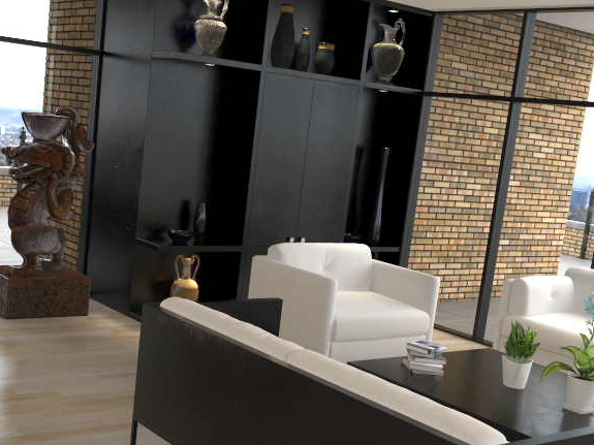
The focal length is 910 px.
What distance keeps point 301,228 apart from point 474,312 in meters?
1.66

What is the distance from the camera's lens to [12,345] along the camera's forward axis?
5.93 meters

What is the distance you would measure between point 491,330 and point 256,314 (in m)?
3.60

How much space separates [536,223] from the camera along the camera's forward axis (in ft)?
24.2

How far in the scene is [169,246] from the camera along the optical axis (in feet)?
22.5

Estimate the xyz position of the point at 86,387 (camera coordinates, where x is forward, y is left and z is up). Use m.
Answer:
(5.24, 1.23, -0.97)

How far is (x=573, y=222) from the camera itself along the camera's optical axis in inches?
280

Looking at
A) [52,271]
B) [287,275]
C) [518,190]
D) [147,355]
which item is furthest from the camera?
[518,190]

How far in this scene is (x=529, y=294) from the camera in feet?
20.7

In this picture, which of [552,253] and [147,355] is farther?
[552,253]

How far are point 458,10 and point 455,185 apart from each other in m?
1.48

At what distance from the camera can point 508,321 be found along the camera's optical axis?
6366mm

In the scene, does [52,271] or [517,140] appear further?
[517,140]

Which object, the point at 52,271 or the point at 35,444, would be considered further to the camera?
the point at 52,271

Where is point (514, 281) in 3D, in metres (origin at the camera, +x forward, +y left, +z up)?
(6.37, -1.51, -0.41)

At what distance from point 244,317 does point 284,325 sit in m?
1.31

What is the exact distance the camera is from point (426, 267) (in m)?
8.27

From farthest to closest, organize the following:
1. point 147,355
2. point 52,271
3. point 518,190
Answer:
point 518,190
point 52,271
point 147,355

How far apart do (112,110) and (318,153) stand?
1.72 meters

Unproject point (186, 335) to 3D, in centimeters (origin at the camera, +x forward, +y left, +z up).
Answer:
(394, 48, -49)

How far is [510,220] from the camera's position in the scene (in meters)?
7.57

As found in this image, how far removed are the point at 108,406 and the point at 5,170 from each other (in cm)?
296

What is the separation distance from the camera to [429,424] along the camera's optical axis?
115 inches
